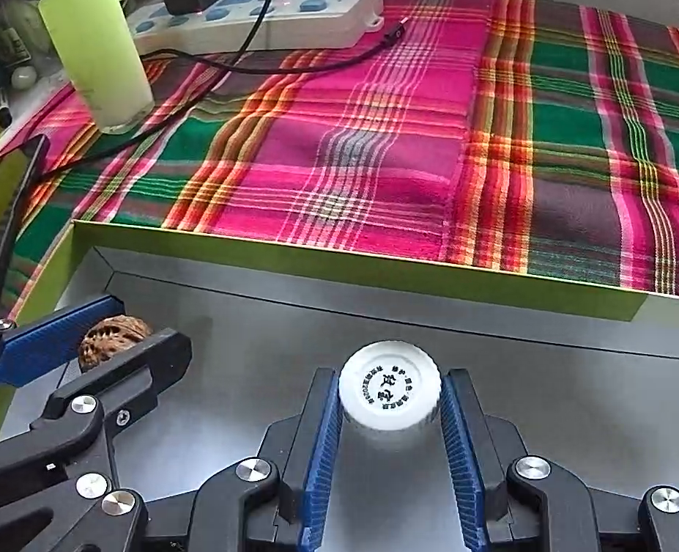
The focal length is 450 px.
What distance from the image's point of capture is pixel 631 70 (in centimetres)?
21.6

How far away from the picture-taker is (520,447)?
0.085 m

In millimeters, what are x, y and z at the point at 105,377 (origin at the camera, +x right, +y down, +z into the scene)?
(-65, 28, 111)

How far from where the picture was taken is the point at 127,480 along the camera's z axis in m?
0.133

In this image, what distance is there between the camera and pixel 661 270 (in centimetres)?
13.6

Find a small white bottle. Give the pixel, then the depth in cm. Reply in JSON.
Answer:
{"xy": [390, 390], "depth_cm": 11.3}

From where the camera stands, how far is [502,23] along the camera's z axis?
26.5 centimetres

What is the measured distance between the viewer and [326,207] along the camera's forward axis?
184mm

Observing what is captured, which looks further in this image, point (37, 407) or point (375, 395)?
point (37, 407)

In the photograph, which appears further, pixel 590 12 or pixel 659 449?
pixel 590 12

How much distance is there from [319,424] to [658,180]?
177mm

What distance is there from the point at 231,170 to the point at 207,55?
150 mm

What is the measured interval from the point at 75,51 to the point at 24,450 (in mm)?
235

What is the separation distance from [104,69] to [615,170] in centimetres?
28.4

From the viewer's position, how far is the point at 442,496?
0.114 m

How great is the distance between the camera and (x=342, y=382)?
4.59 inches

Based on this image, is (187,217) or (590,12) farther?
(590,12)

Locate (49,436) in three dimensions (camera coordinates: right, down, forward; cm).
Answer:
(-6.9, 3.7, 8.5)
